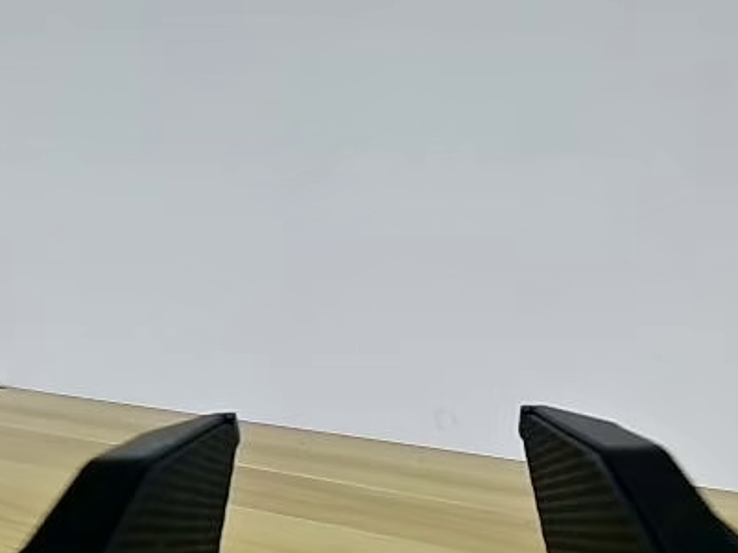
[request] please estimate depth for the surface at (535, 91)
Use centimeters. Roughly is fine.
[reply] 55 centimeters
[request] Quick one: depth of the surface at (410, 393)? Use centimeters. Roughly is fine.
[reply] 59 centimeters
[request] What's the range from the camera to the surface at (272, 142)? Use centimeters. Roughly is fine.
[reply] 65 centimeters
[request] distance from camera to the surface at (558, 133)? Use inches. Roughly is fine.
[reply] 21 inches
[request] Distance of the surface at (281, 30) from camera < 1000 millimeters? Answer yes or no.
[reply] Yes
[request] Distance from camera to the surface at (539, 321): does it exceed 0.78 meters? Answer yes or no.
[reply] No
